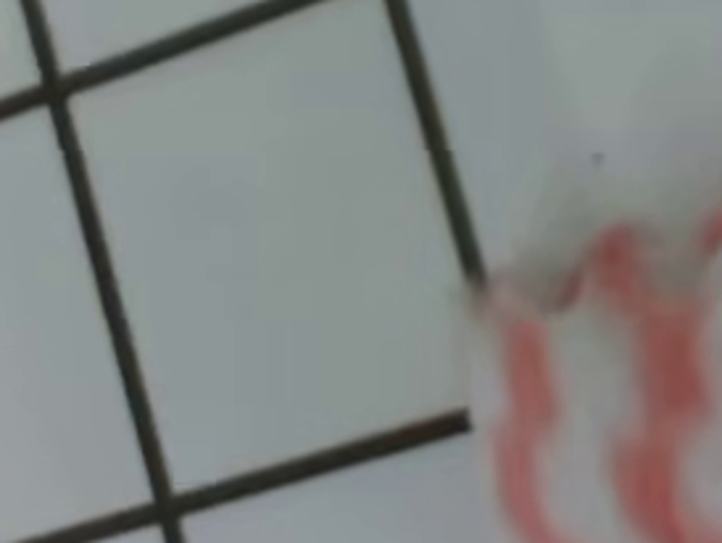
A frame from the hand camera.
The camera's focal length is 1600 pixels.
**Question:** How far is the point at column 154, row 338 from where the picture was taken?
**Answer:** 7 in

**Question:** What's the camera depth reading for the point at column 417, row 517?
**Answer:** 7 in

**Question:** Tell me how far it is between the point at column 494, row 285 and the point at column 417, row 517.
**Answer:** 1 in

